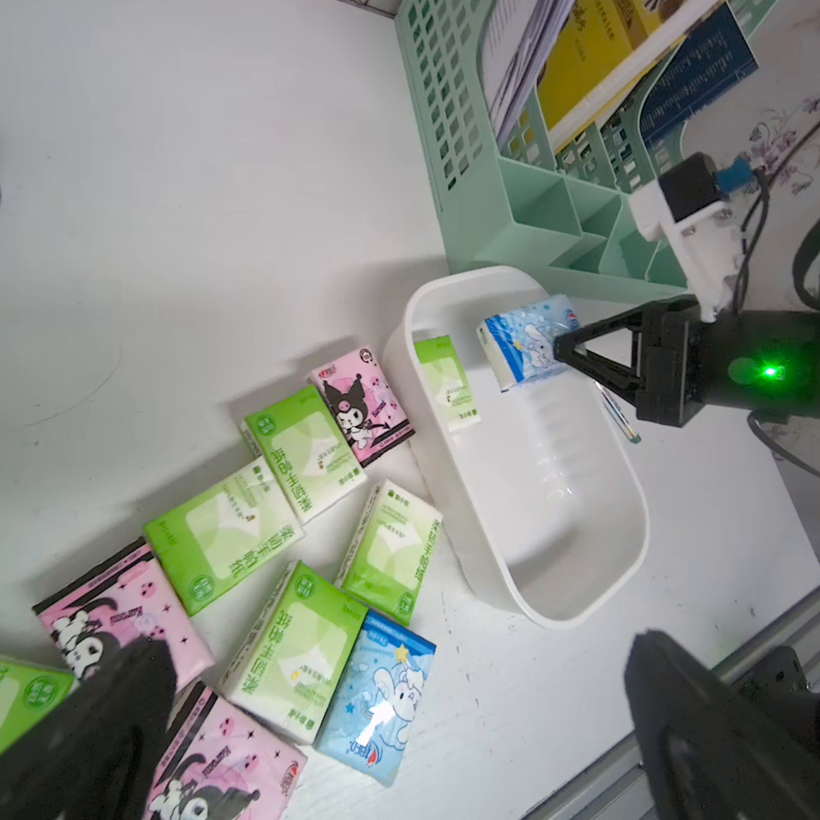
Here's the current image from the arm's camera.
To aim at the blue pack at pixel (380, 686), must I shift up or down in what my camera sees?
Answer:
down
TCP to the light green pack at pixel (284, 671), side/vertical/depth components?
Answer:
6.5 cm to the left / 16.4 cm down / 10.7 cm forward
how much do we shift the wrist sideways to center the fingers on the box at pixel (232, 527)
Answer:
9.7 cm to the left
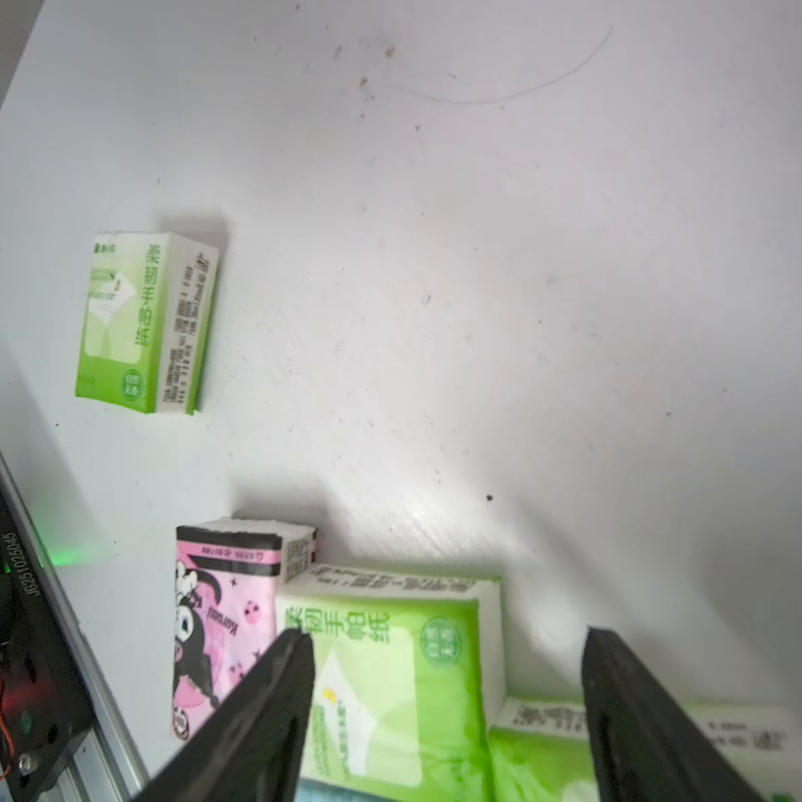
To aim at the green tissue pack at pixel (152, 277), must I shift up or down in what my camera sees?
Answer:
up
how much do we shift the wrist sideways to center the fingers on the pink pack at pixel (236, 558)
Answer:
6.9 cm to the left
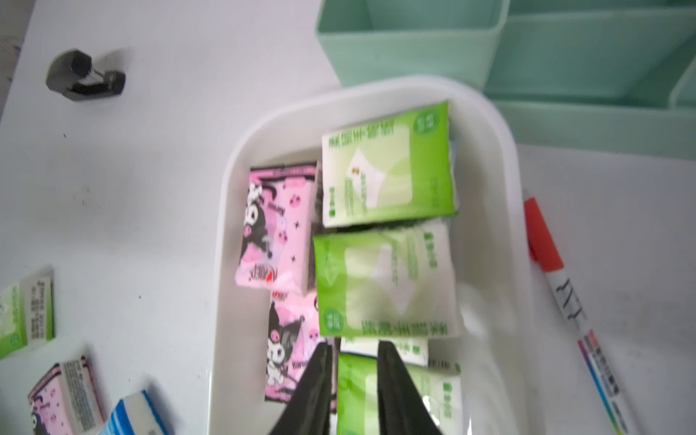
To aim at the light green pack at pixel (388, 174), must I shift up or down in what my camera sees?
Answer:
up
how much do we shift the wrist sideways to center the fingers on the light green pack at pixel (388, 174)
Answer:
1.9 cm to the right
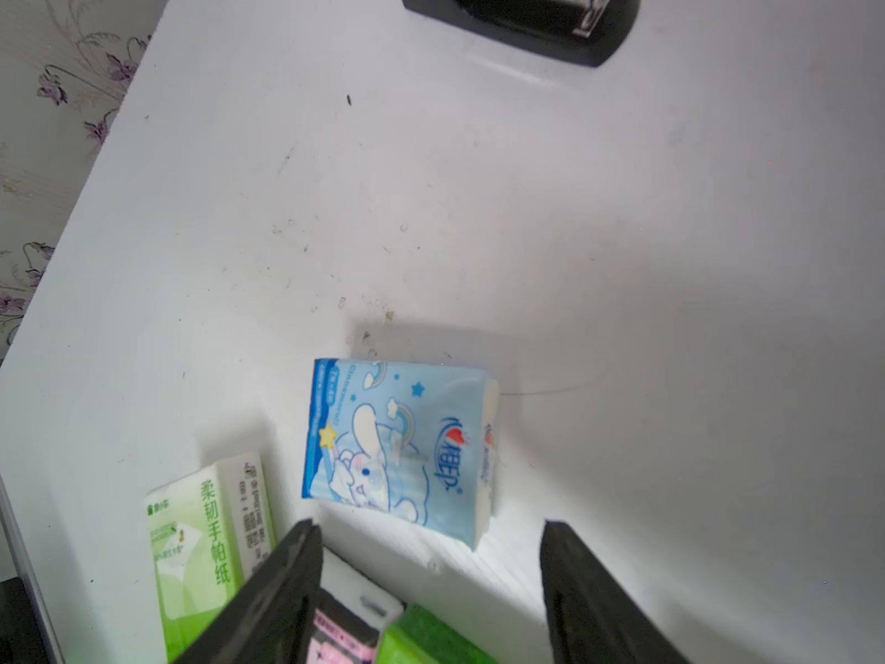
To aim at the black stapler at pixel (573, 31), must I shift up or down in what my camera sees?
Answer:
up
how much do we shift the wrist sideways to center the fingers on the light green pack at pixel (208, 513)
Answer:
9.3 cm to the left
